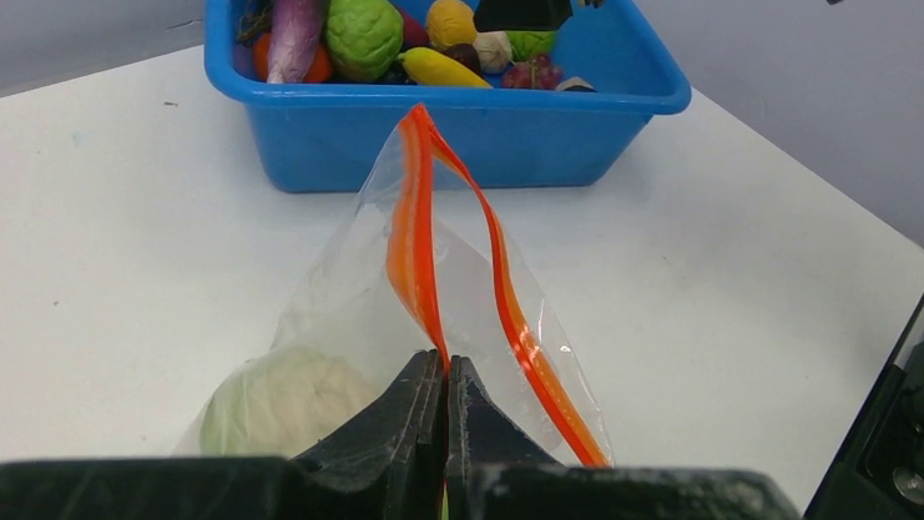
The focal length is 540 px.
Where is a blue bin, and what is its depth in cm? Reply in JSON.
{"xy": [533, 137], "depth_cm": 46.0}
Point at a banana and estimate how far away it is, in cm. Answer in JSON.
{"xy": [433, 69], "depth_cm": 48.0}
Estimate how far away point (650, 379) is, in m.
0.447
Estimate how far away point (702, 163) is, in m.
0.628
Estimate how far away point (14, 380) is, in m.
0.341
